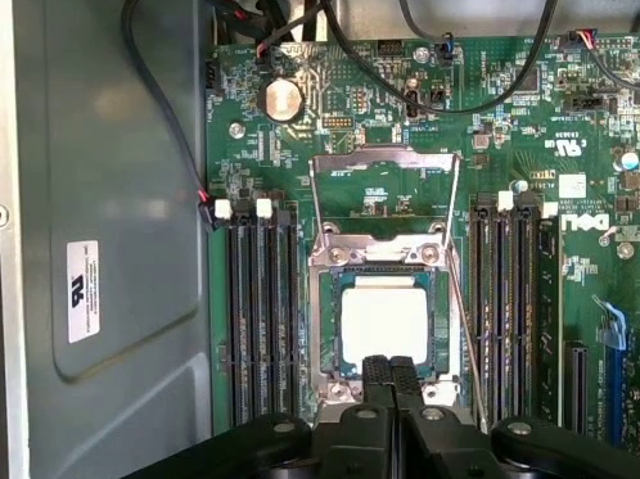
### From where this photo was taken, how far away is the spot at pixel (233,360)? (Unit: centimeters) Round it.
Approximately 27 centimeters.

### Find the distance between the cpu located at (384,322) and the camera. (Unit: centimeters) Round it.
25 centimeters.

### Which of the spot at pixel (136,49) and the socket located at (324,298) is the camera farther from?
The socket located at (324,298) is farther.

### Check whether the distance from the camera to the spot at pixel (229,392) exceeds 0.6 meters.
Nope

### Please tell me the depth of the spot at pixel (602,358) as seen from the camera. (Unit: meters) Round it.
It's about 0.25 meters away.

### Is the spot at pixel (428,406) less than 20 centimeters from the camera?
Yep

